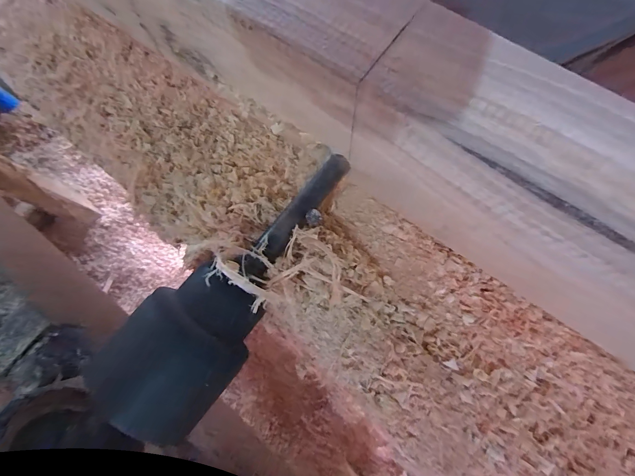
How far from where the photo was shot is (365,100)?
129 millimetres

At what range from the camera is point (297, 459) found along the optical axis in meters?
0.53

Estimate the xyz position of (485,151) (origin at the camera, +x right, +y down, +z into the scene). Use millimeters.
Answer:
(64, -33, 114)

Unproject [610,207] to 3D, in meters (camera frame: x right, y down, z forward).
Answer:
(0.103, -0.011, 0.106)

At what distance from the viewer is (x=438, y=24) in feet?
0.42

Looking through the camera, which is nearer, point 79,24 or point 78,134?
point 78,134

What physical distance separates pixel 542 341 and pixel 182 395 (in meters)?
0.21

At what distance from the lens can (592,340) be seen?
18.3cm

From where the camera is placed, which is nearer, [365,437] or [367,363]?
[367,363]

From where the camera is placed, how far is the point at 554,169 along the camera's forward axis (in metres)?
0.11

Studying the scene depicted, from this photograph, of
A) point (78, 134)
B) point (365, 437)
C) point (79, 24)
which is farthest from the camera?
point (365, 437)

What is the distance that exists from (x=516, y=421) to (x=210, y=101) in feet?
1.02

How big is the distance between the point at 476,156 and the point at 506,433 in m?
0.16

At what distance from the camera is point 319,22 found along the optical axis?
13.0cm

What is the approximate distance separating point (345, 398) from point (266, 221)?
506mm

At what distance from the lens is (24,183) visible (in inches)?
22.89

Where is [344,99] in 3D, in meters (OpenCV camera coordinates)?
(0.013, -0.063, 0.138)

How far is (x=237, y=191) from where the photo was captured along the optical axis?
0.20 m

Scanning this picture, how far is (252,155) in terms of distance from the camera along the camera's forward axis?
22.7 centimetres

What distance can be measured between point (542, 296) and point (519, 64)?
0.13m

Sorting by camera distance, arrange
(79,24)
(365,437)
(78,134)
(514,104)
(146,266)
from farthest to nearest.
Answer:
1. (146,266)
2. (365,437)
3. (79,24)
4. (78,134)
5. (514,104)

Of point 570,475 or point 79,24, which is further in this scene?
point 79,24

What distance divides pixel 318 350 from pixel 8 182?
68.6 centimetres
